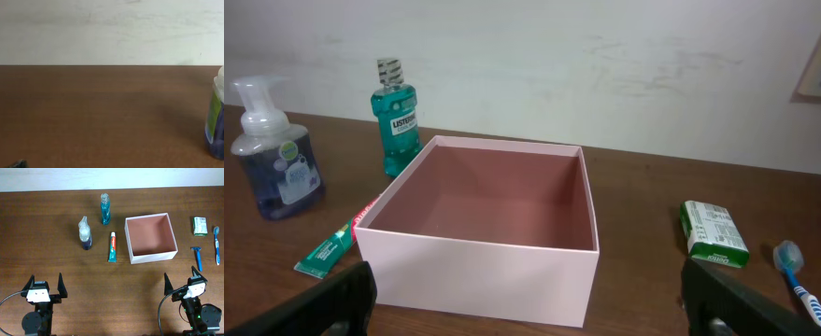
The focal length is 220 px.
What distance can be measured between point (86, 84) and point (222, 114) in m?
0.338

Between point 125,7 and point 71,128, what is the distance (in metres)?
0.333

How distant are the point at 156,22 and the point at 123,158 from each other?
375mm

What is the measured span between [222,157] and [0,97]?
1.537 ft

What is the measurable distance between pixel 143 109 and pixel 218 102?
17.6 centimetres

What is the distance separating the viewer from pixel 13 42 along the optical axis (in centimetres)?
65.6

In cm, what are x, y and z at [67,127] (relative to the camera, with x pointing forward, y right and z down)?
(40.6, -7.7, 7.8)

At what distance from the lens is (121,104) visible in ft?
1.496

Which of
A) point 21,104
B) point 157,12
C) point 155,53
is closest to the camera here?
point 21,104

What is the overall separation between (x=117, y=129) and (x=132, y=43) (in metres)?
0.291

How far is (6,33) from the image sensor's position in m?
0.646

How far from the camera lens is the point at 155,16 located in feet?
1.843

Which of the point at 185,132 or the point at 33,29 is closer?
the point at 185,132

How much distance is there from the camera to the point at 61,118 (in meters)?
0.431

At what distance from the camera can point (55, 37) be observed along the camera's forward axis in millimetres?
629

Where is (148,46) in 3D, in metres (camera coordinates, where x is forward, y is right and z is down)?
(0.603, 0.101, -0.101)

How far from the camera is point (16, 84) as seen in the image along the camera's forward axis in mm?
573

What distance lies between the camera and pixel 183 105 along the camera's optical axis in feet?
1.426

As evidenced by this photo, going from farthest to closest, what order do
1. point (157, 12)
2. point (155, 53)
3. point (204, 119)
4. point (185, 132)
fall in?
1. point (155, 53)
2. point (157, 12)
3. point (204, 119)
4. point (185, 132)

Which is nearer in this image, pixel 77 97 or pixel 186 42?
pixel 77 97

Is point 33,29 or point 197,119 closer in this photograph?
point 197,119

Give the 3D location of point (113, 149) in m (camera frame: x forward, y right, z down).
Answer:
(0.345, 0.002, 0.102)

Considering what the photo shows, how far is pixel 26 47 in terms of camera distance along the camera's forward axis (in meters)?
0.657
